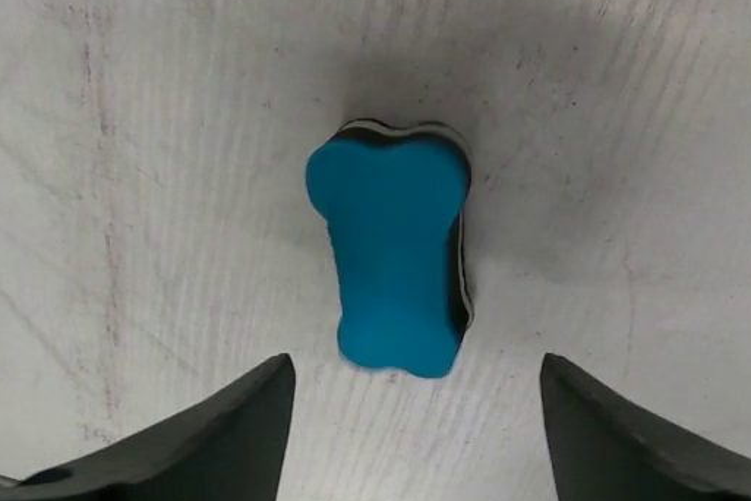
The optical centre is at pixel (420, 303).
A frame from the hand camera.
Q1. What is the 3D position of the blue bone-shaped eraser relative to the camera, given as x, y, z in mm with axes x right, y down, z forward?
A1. (-8, -12, 158)

